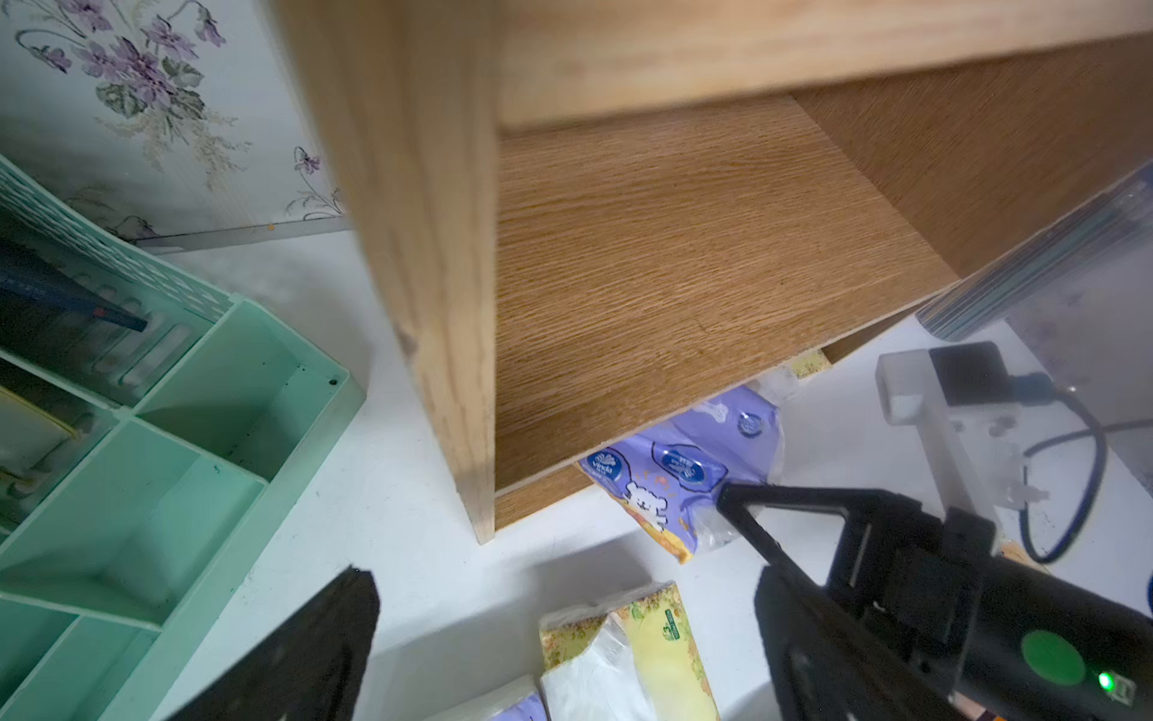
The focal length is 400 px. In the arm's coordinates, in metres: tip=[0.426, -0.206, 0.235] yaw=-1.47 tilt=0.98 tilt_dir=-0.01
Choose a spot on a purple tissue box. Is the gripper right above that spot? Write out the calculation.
Purple tissue box: at (679, 468)
Going straight down, the gripper lands at: (518, 591)
Error right in the image ≈ 0.092 m
Error up in the image ≈ 0.063 m
Image right, in the arm's axes = (cos(yaw), sin(yaw)) = (cos(-1.47), sin(-1.47)) = (0.101, -0.995)
Image up, in the arm's axes = (-sin(yaw), cos(yaw)) = (0.995, 0.101)
Move = error right × image right + error up × image up = 0.092 × (0.101, -0.995) + 0.063 × (0.995, 0.101) = (0.072, -0.085) m
New position = tip + move = (0.426, -0.206) + (0.072, -0.085) = (0.498, -0.291) m
Distance to move = √(0.072² + (-0.085)²) = 0.111 m
Lined up (within 0.02 m)? 0.111 ≥ 0.02, so no
